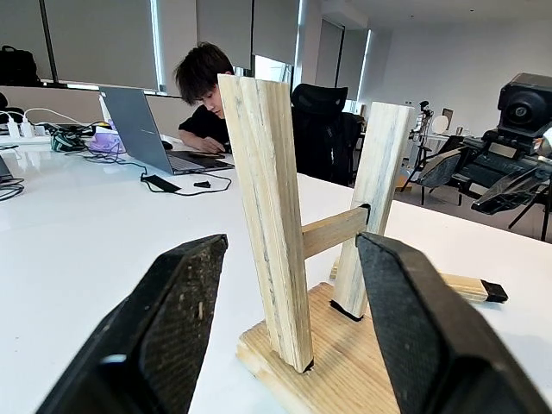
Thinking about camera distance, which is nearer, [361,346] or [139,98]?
[361,346]

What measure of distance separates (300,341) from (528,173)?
8.87 inches

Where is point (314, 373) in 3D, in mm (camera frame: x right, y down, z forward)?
(27, 129, 226)

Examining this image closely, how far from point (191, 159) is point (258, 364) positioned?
83.3 centimetres

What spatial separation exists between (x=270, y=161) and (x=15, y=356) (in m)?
0.30

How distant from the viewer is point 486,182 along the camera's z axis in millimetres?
241

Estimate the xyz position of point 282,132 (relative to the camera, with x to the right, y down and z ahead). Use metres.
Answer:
(0.000, -0.048, 0.138)

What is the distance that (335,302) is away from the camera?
0.994 ft

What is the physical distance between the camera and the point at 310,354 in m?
0.22

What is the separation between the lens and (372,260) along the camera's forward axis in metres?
0.09

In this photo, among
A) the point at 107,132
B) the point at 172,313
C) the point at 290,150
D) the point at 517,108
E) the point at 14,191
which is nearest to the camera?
the point at 172,313

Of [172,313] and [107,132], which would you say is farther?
[107,132]

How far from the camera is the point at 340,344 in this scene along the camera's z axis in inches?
10.13

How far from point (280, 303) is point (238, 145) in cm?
11.7

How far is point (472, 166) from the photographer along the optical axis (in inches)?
9.64

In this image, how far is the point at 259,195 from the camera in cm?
15.9

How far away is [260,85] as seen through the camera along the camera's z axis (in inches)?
4.86

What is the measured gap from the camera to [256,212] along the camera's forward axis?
0.17m

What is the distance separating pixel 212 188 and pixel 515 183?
2.109 ft

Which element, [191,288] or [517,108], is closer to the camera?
[191,288]

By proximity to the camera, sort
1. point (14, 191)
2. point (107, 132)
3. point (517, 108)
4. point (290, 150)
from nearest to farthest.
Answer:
point (290, 150)
point (517, 108)
point (14, 191)
point (107, 132)

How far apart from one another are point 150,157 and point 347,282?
771 mm

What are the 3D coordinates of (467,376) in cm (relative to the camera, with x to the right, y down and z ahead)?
(3.8, 3.1, 5.3)
